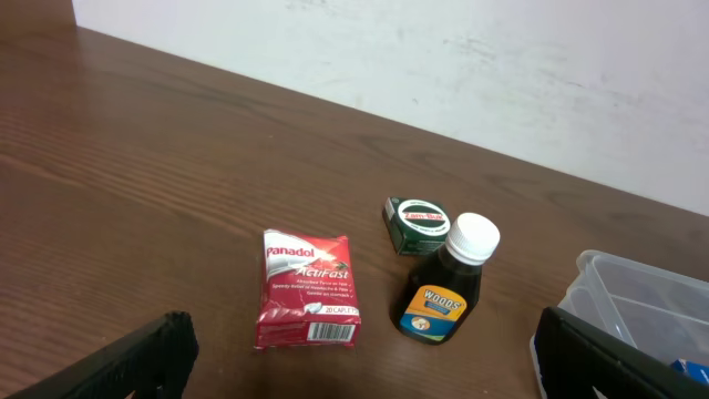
Is the gripper lined up with the small green box at pixel [417, 220] to within 5 cm? (Y/N) N.
tool tip to the container at pixel [644, 303], distance please
Tell me briefly. Something like 27.8 cm.
from the fingertips, is the red Panadol pack at pixel [308, 316] under 6.2 cm away
(Y/N) N.
How far back from the lens is the small green box at pixel [417, 220]? Tell me briefly. That's 36.1 cm.
